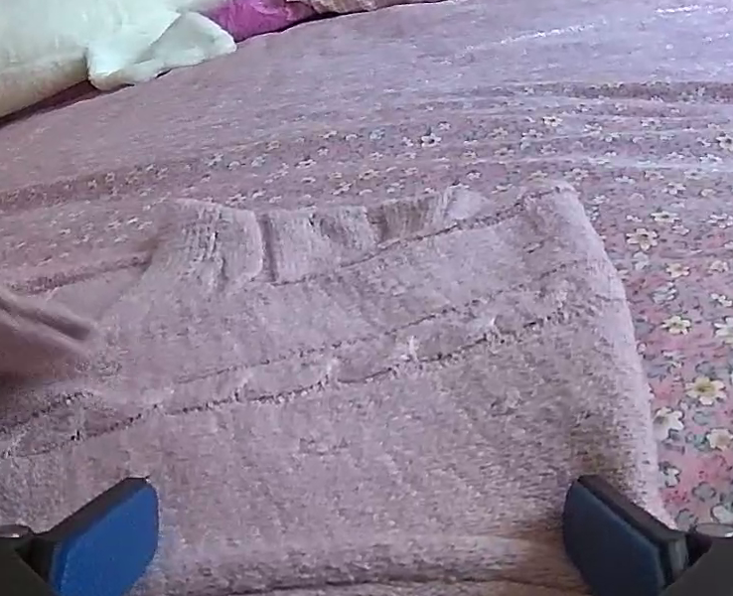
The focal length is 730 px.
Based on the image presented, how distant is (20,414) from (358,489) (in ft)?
0.343

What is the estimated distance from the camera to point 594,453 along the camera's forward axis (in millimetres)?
154

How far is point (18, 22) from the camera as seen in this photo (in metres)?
0.957

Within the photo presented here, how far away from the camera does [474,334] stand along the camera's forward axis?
201mm

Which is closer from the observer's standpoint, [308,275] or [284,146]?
[308,275]

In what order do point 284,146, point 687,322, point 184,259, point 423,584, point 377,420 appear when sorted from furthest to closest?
1. point 284,146
2. point 184,259
3. point 687,322
4. point 377,420
5. point 423,584

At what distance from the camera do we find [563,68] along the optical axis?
558 mm

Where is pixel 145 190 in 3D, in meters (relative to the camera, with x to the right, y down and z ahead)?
(-0.133, -0.066, 0.433)

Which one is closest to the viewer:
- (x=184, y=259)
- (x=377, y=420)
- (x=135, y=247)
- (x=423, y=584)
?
(x=423, y=584)

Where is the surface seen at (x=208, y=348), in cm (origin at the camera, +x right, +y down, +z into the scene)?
(-4.9, 1.5, 22.7)

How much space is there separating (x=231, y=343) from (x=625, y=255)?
0.461 ft

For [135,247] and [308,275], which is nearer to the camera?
[308,275]

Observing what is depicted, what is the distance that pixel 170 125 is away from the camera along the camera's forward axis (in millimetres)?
624

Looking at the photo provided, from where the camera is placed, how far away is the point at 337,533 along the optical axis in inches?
5.80

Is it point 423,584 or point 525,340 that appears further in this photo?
point 525,340

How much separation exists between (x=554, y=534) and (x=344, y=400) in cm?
6.9

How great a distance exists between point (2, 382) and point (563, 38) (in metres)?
0.629

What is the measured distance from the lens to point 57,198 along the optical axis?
46.3cm

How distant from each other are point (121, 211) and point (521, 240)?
9.71 inches

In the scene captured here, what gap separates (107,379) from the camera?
0.217m

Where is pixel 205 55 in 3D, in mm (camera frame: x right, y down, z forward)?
(-219, -332, 960)

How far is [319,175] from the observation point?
392mm

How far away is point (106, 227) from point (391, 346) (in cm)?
23.6
